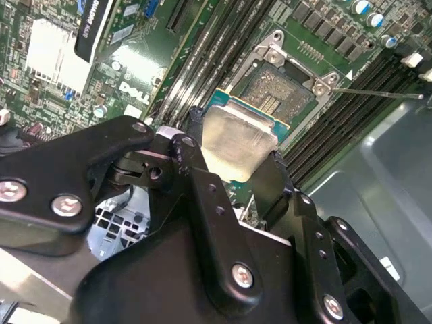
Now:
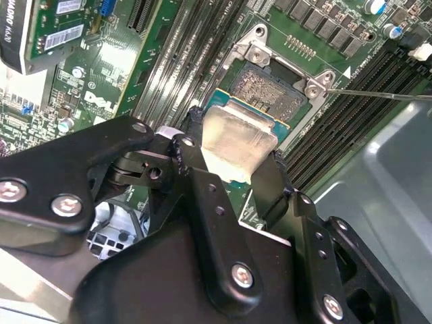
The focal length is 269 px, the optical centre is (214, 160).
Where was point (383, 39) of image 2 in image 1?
[381, 48]
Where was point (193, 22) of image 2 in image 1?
[222, 26]
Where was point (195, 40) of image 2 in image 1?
[222, 42]
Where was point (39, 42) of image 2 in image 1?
[109, 38]
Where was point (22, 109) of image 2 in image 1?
[63, 96]
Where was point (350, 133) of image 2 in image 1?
[349, 128]
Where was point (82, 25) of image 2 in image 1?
[132, 25]
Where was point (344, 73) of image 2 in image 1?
[347, 75]
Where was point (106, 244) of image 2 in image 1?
[123, 224]
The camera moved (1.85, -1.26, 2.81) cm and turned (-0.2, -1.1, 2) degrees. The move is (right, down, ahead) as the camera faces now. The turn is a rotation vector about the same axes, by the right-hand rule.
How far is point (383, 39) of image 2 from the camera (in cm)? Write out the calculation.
Same point in image 1: (381, 48)
Lens distortion: small
Corrected for the turn = (381, 48) rotated by (0.2, 1.1, -2) degrees = (384, 40)
Shift in x = 384 - 383 = 1 px, too small to triangulate
Estimated depth ≈ 16.5 cm
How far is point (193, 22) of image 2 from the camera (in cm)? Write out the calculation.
Same point in image 1: (222, 26)
Lens distortion: small
Corrected for the turn = (222, 26) rotated by (0.2, 1.1, -2) degrees = (222, 24)
Shift in x = 222 - 193 = 29 px
Pixels from centre = 222 - 214 = 8 px
Depth = (focal length * move right - pixels from centre * move ahead) / shift = (269 * 1.85 - 8 * 2.81) / 29 = (497.65 - 22.48) / 29 = 475.17 / 29 = 16.4 cm
